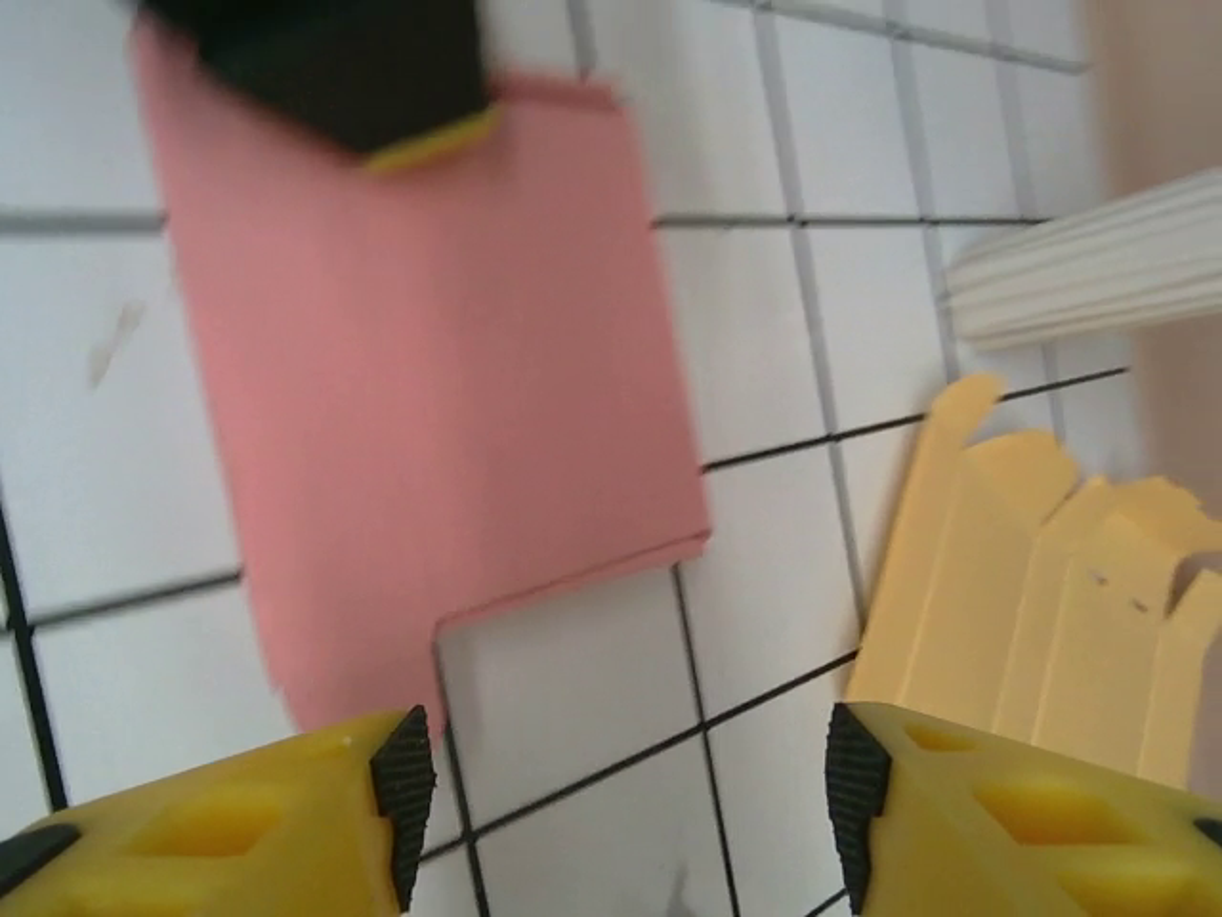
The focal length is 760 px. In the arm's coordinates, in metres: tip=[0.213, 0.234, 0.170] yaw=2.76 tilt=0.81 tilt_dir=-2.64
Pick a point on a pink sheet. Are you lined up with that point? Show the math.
Pink sheet: at (443, 381)
Where the gripper would land if lowered vertically: (337, 647)
Offset right in the image: about 0.026 m
Offset up in the image: about 0.078 m
Image right, in the arm's axes = (cos(yaw), sin(yaw)) = (cos(2.76), sin(2.76)) = (-0.928, 0.372)
Image up, in the arm's axes = (-sin(yaw), cos(yaw)) = (-0.372, -0.928)
Move = offset right * image right + offset up * image up = 0.026 * (-0.928, 0.372) + 0.078 * (-0.372, -0.928) = (-0.053, -0.063) m
Target = tip + move = (0.213, 0.234) + (-0.053, -0.063) = (0.160, 0.171) m
Length of the move = sqrt((-0.053)^2 + (-0.063)^2) = 0.082 m
Lined up (within 0.02 m)? 0.082 >= 0.02, so no
